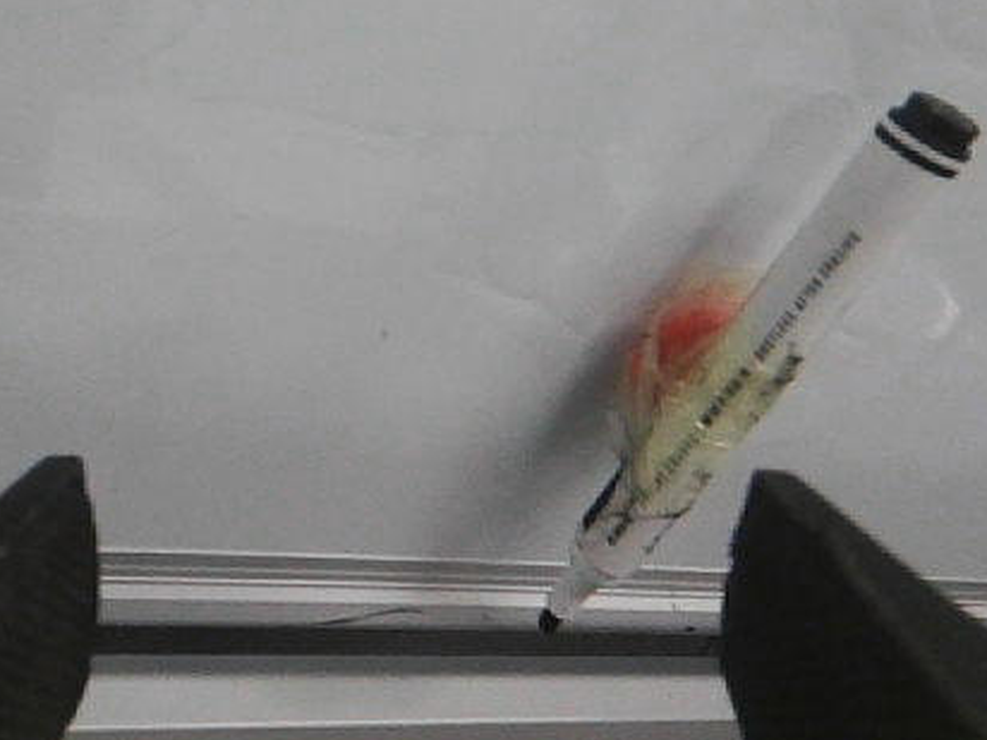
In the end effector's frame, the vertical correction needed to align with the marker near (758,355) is 3 centimeters down.
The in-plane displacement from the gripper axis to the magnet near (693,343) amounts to 5 centimeters to the right and 3 centimeters down.
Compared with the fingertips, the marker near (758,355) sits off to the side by 6 centimeters to the right.
